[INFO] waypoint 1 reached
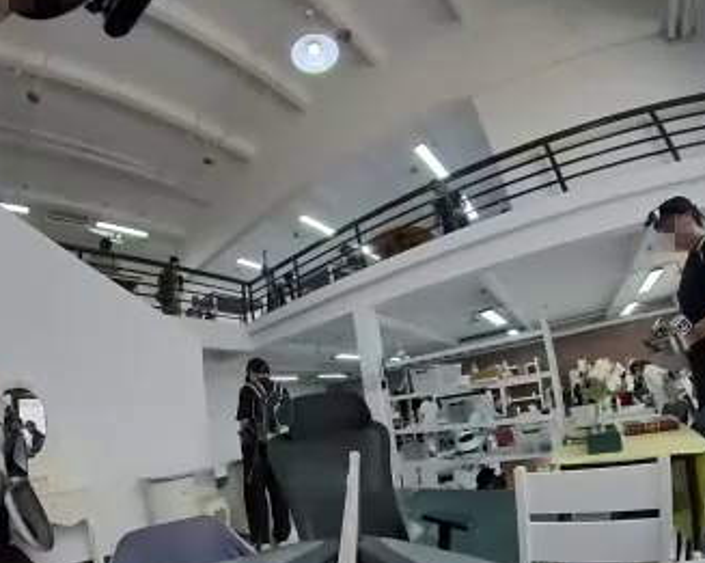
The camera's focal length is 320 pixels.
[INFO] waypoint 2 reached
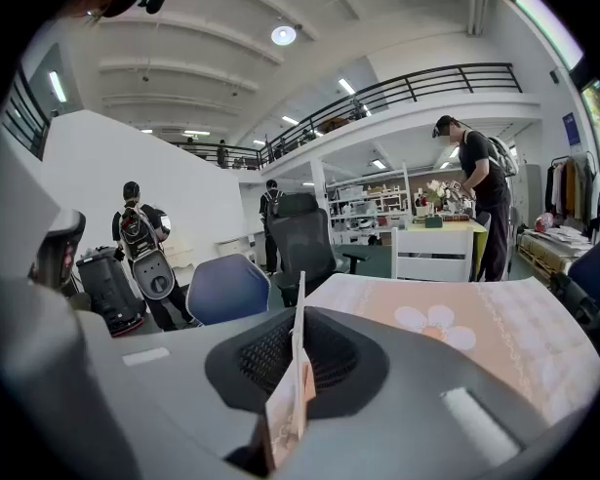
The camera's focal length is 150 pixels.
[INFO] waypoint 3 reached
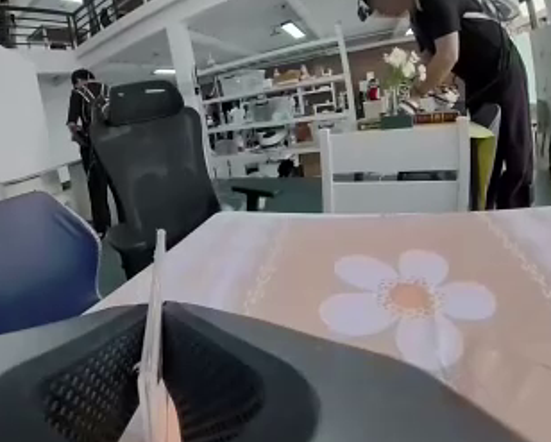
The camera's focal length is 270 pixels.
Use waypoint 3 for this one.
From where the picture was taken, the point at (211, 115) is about 4.03 m away.
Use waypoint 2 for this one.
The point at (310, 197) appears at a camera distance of 1.18 m.
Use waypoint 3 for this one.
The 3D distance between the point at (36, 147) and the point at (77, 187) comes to 0.67 m.
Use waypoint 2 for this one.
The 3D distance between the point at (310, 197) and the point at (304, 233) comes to 0.30 m.
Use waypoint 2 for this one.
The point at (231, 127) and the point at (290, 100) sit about 3.17 m from each other.
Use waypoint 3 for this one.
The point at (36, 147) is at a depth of 2.01 m.
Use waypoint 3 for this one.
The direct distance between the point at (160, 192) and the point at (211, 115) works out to 3.40 m.
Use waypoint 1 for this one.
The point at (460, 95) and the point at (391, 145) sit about 1.63 m from each other.
